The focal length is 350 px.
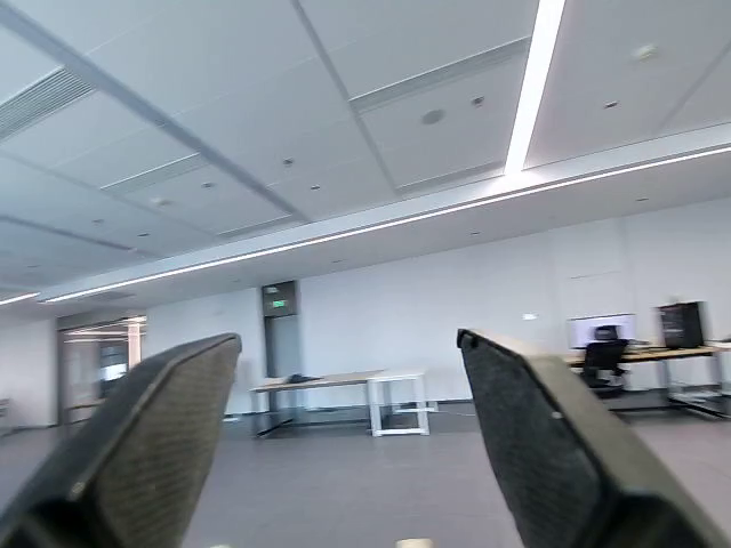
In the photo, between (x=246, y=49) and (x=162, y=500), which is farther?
(x=246, y=49)

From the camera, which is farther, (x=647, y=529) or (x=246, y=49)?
(x=246, y=49)

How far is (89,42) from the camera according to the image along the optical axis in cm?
154.2

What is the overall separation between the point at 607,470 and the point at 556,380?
0.02m

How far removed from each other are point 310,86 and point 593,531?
226.0 centimetres

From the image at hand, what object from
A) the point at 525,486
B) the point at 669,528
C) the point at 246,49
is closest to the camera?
the point at 669,528

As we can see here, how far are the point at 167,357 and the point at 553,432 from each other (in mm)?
78

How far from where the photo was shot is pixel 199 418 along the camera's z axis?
0.08m

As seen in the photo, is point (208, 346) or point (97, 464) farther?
point (208, 346)

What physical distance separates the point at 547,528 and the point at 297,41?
2.10 m

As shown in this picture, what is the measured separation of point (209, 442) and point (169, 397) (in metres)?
0.02

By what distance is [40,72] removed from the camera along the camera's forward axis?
1619 millimetres

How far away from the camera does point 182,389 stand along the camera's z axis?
0.235 ft

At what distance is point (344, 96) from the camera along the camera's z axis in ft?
6.65

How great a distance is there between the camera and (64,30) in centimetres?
146.5

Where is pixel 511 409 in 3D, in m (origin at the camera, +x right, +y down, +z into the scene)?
(0.031, 0.023, 0.072)

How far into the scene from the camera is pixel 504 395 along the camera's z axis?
0.07 meters

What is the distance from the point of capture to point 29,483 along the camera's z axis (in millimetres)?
54

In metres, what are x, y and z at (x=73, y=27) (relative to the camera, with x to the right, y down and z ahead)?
(-1.253, -1.181, 1.466)

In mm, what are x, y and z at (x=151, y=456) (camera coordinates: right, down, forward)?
(-39, 29, 64)

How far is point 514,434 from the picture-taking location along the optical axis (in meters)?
0.07

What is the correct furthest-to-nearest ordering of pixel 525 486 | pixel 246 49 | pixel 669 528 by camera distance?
pixel 246 49, pixel 525 486, pixel 669 528

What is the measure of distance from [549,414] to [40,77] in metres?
2.50
